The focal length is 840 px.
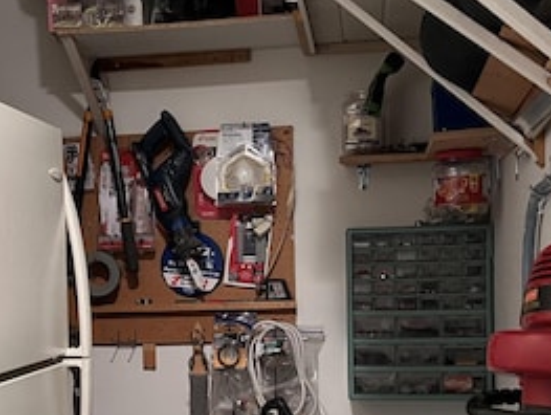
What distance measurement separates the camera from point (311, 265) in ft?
8.58

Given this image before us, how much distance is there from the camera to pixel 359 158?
8.11ft

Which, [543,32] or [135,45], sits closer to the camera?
[543,32]

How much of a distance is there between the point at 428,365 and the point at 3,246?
1377mm

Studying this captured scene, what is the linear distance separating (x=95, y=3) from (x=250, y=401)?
125 centimetres

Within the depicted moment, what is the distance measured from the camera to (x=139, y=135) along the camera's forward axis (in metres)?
2.67

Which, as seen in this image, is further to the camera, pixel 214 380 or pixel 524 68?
pixel 214 380

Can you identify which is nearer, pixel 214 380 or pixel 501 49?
pixel 501 49

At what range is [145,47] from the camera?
8.50 ft

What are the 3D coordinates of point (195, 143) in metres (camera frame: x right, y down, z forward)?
(-0.25, -0.19, 2.64)

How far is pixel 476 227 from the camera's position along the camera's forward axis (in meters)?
2.51

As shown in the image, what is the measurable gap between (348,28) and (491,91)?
669 millimetres

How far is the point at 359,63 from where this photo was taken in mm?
2658

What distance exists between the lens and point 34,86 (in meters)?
2.72

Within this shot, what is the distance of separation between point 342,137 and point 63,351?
3.70 feet

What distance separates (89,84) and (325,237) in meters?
0.85

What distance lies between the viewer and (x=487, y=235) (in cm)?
250

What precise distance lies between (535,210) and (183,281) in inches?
43.4

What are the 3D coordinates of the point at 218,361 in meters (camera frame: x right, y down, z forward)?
(-0.17, 0.47, 2.54)

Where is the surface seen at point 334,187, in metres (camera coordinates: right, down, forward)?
(0.17, -0.05, 2.64)

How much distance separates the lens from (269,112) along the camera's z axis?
2.66 meters
